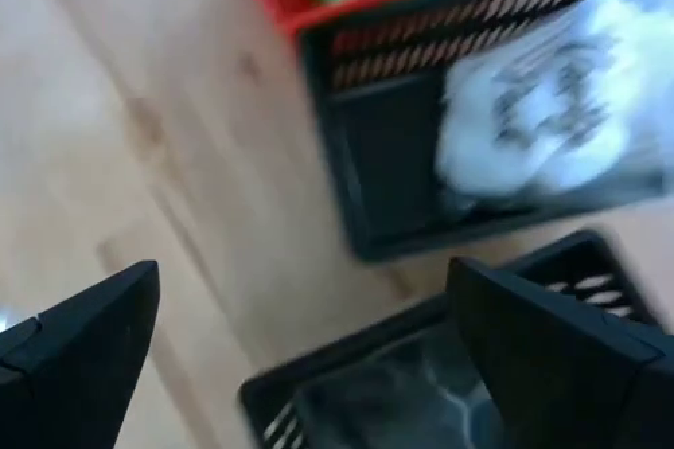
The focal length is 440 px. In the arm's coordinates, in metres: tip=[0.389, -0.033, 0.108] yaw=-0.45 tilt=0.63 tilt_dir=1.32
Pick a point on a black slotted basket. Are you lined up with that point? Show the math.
Black slotted basket: at (380, 55)
Spot straight below the gripper: (326, 303)
Offset right in the picture ≈ 0.031 m
Offset up in the picture ≈ 0.122 m
Picture right, in the arm's axes = (cos(yaw), sin(yaw)) = (cos(-0.45), sin(-0.45)) = (0.900, -0.435)
Picture up, in the arm's axes = (-sin(yaw), cos(yaw)) = (0.435, 0.900)
Move = offset right × picture right + offset up × picture up = 0.031 × (0.900, -0.435) + 0.122 × (0.435, 0.900) = (0.081, 0.096) m
New position = tip + move = (0.389, -0.033) + (0.081, 0.096) = (0.470, 0.063) m
Distance to move = √(0.081² + 0.096²) = 0.126 m
Lined up (within 0.02 m)? 0.126 ≥ 0.02, so no
